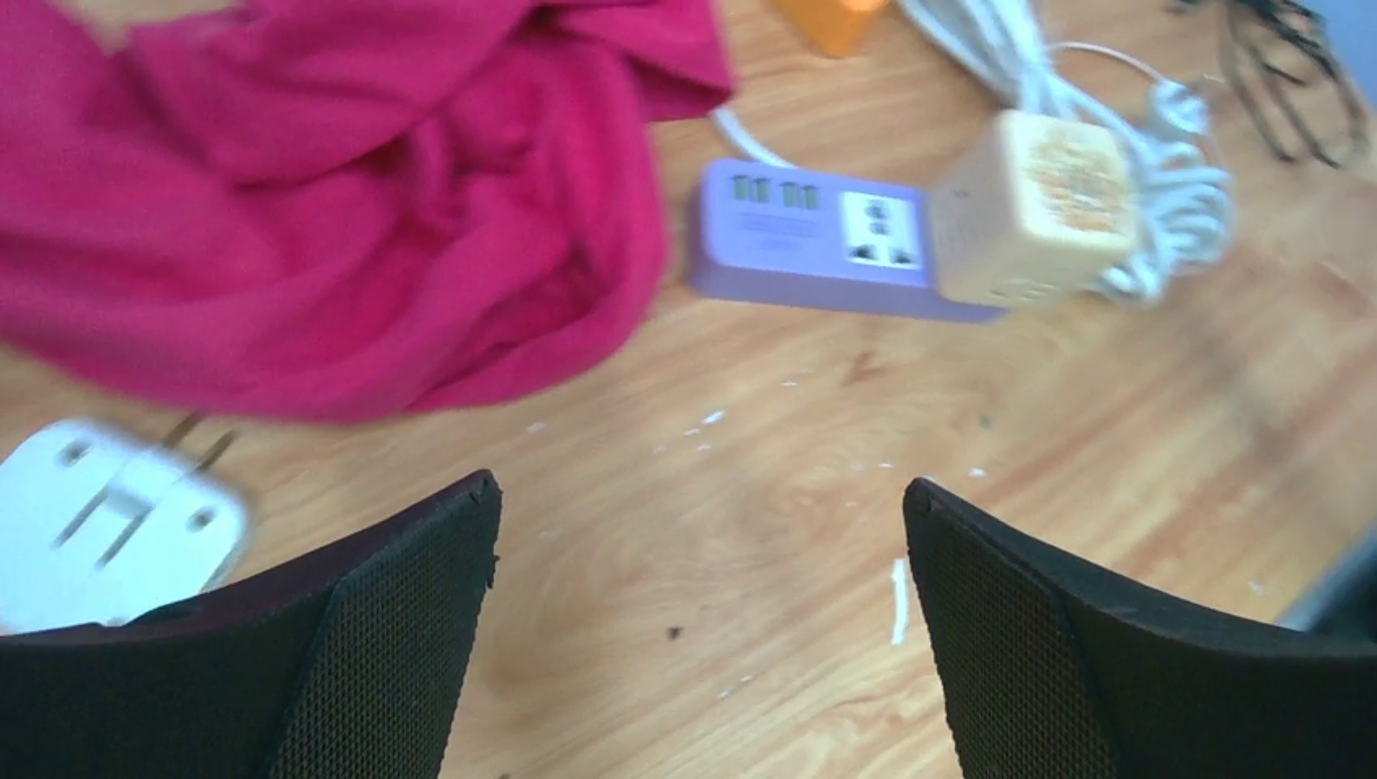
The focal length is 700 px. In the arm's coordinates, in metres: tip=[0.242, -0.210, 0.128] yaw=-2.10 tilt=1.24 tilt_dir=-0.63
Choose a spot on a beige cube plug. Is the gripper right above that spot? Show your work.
Beige cube plug: at (1030, 202)
Where the gripper would land: (608, 554)
Error right in the image ≈ 0.128 m
Error up in the image ≈ 0.119 m
Image right, in the arm's axes = (cos(yaw), sin(yaw)) = (cos(-2.10), sin(-2.10)) = (-0.505, -0.863)
Image up, in the arm's axes = (-sin(yaw), cos(yaw)) = (0.863, -0.505)
Move = error right · image right + error up · image up = 0.128 · (-0.505, -0.863) + 0.119 · (0.863, -0.505) = (0.038, -0.171) m
Goal = tip + move = (0.242, -0.210) + (0.038, -0.171) = (0.280, -0.381) m
Length of the move = √(0.038² + (-0.171)²) = 0.175 m
Lined up (within 0.02 m)? 0.175 ≥ 0.02, so no
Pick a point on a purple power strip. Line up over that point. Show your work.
Purple power strip: at (815, 236)
Where the gripper would land: (608, 554)
Error right in the image ≈ 0.072 m
Error up in the image ≈ 0.129 m
Image right, in the arm's axes = (cos(yaw), sin(yaw)) = (cos(-2.10), sin(-2.10)) = (-0.505, -0.863)
Image up, in the arm's axes = (-sin(yaw), cos(yaw)) = (0.863, -0.505)
Move = error right · image right + error up · image up = 0.072 · (-0.505, -0.863) + 0.129 · (0.863, -0.505) = (0.075, -0.127) m
Goal = tip + move = (0.242, -0.210) + (0.075, -0.127) = (0.317, -0.337) m
Length of the move = √(0.075² + (-0.127)²) = 0.147 m
Lined up before the move (within 0.02 m)? 0.147 ≥ 0.02, so no
